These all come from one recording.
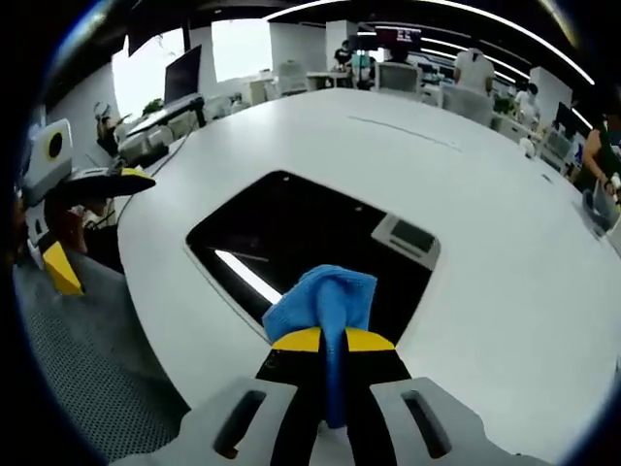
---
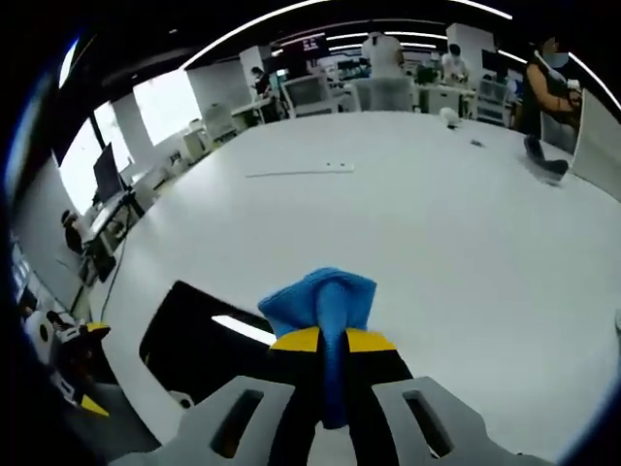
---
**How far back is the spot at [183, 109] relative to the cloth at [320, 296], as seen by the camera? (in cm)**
332.1

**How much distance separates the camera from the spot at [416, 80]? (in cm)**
207.9

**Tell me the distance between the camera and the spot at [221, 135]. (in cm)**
280.9

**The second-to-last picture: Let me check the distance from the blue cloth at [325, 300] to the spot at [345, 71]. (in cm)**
468.6

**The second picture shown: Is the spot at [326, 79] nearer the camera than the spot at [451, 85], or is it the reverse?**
spot at [326, 79]

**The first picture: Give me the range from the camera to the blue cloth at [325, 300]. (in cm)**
11.7

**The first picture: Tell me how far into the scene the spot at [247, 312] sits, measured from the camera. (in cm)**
13.8

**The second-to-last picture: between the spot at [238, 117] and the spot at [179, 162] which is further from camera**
spot at [238, 117]

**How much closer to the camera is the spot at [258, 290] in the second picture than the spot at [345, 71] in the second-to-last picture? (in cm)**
295.3

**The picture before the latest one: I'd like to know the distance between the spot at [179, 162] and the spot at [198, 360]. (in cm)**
42.2

